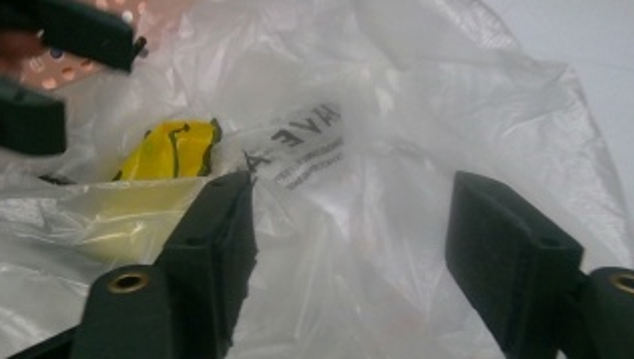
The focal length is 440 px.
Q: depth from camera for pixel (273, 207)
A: 0.206 m
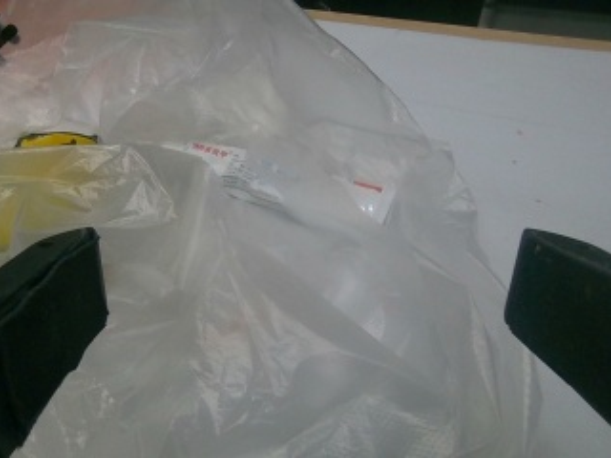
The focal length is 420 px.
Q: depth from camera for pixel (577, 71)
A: 0.343 m
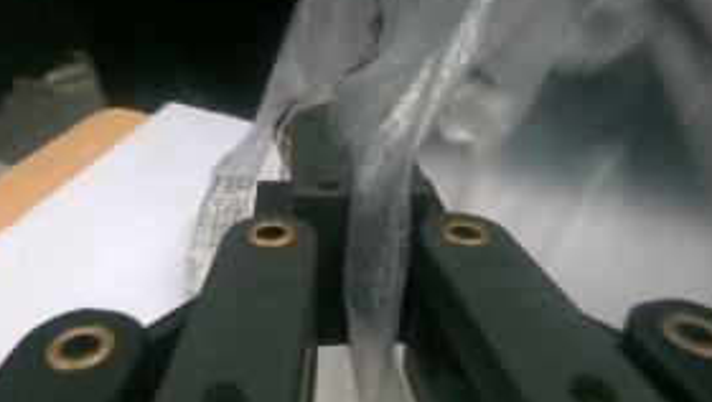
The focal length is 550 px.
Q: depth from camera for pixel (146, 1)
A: 1.298 m
